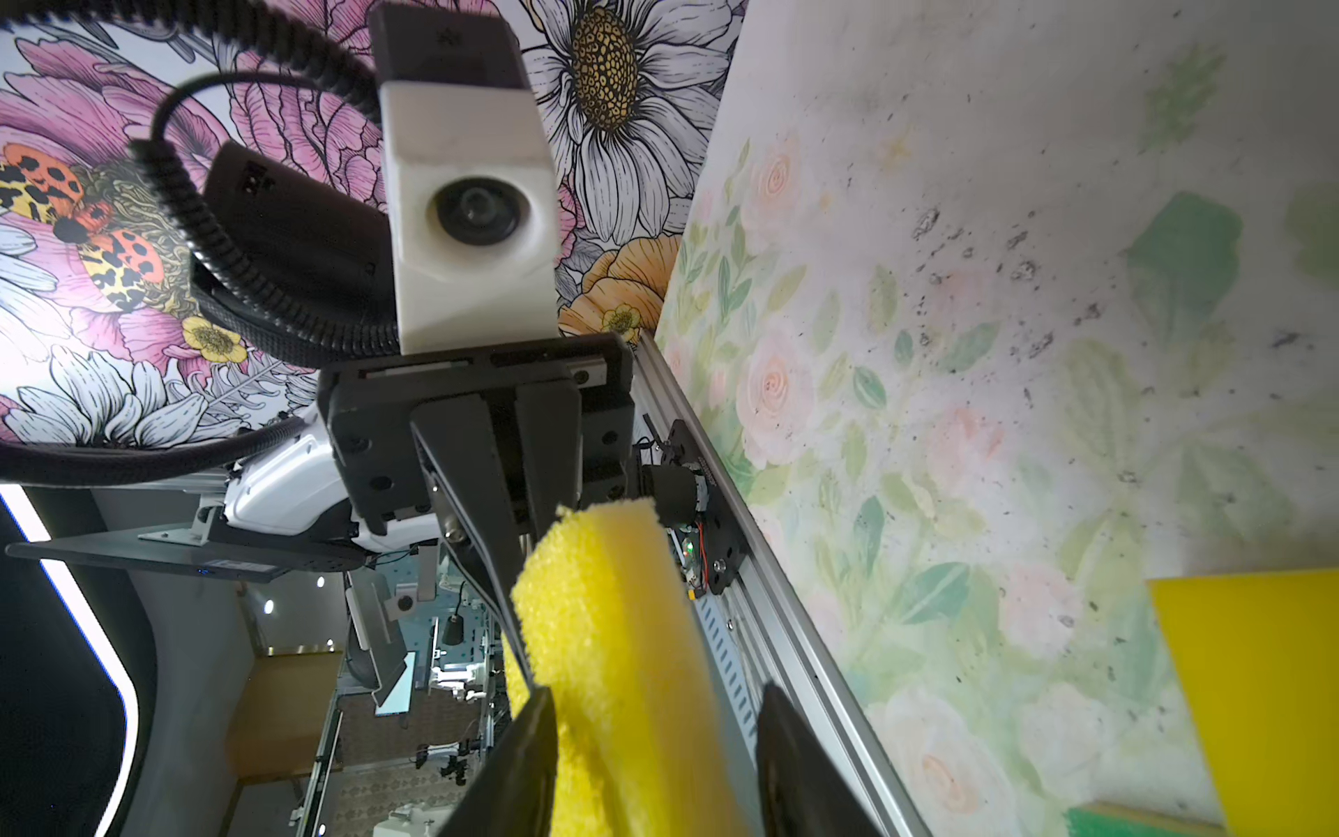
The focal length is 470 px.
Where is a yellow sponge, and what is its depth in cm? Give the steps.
Location: (602, 605)
Edges: (551, 689), (707, 663)
Apparent size = sqrt((707 - 551)**2 + (689 - 663)**2) = 158 px
Physical size ~ 2.8 cm
Depth = focal length * physical size / apparent size = 470 * 2.8 / 158 = 8.3 cm
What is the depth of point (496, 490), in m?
0.127
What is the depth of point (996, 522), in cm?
23.0
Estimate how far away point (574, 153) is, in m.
0.568
